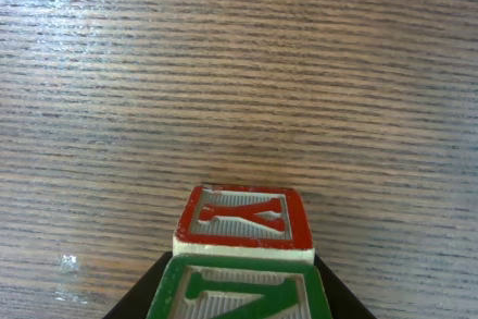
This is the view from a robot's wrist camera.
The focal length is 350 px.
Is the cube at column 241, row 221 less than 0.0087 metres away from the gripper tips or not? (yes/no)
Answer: No.
